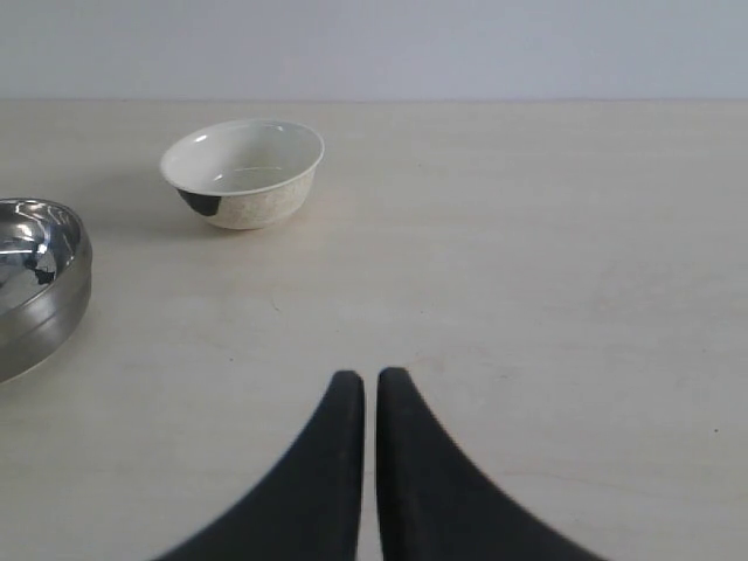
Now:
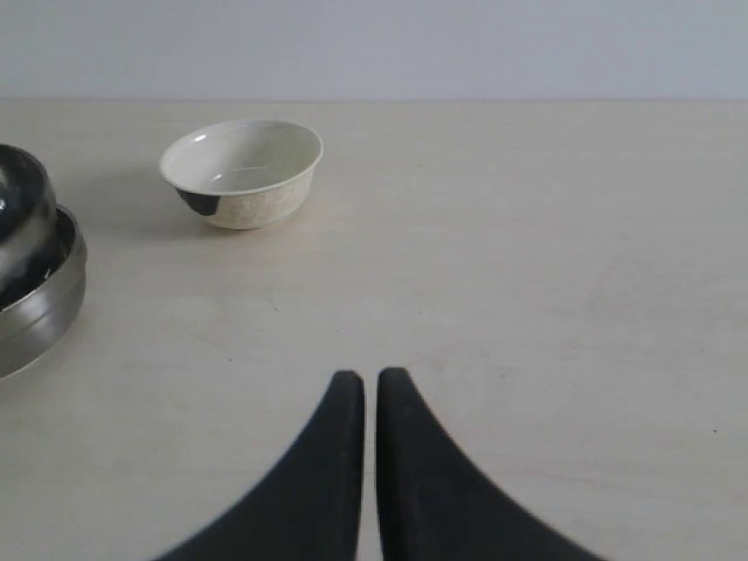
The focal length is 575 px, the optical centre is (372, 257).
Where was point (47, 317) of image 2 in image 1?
[53, 319]
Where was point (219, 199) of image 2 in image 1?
[219, 199]
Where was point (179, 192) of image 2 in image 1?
[180, 192]
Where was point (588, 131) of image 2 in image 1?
[589, 129]
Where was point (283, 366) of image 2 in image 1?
[284, 366]
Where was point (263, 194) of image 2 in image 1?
[264, 194]
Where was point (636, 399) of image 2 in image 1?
[636, 398]
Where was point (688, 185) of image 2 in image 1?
[690, 183]
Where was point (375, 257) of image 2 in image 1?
[376, 257]
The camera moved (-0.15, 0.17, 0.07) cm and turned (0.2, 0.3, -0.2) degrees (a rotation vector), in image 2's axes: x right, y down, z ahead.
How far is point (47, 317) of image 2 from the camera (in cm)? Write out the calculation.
Same point in image 1: (53, 319)
Lens distortion: small
Without the rotation = (53, 319) rotated by (-0.2, -0.3, 0.2) degrees = (49, 320)
Shift in y = 320 - 317 = 3 px, too small to triangulate
Estimated depth ≈ 33.1 cm
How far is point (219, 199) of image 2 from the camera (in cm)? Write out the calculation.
Same point in image 1: (219, 199)
Lens distortion: small
Without the rotation = (219, 199) rotated by (-0.2, -0.3, 0.2) degrees = (216, 200)
Shift in x = 216 - 219 = -3 px, too small to triangulate
Estimated depth ≈ 41.1 cm
